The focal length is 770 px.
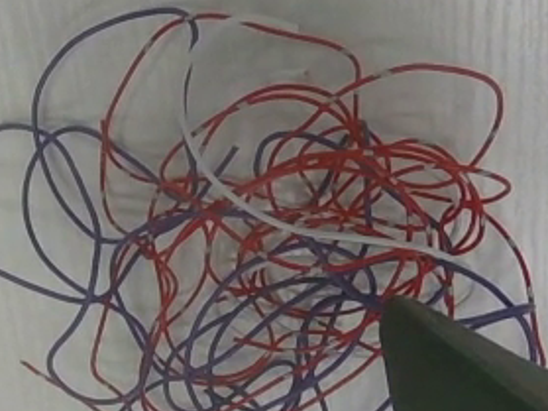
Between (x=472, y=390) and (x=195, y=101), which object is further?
(x=195, y=101)

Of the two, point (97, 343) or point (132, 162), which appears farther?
point (97, 343)

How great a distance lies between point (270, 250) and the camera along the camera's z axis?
0.253 metres

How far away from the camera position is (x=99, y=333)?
0.270 m

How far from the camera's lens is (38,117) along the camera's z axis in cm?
24.9

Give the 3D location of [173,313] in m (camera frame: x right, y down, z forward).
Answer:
(-0.035, 0.038, 0.266)

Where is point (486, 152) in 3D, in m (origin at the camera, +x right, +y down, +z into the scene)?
(0.063, -0.016, 0.242)

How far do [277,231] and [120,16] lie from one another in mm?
83

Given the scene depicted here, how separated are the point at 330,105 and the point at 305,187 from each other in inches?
1.06

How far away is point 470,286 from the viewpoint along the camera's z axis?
0.254 metres

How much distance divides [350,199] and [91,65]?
0.093 meters

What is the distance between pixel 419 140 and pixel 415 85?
16 mm

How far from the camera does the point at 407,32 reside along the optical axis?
23.3cm

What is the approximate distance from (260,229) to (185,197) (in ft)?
0.087

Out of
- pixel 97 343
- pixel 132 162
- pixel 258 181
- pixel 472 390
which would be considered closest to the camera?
pixel 472 390

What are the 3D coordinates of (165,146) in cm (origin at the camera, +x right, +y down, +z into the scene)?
(-3.6, -1.9, 24.9)

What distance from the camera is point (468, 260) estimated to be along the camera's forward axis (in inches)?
9.93

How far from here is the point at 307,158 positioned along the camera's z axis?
24.0 centimetres

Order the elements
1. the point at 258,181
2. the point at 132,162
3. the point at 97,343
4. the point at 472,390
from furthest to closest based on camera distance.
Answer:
the point at 97,343 > the point at 132,162 > the point at 258,181 > the point at 472,390

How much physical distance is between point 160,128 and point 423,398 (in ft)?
0.470

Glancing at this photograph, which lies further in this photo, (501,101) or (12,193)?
(12,193)

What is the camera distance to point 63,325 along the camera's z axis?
0.272 meters

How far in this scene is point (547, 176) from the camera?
243 millimetres
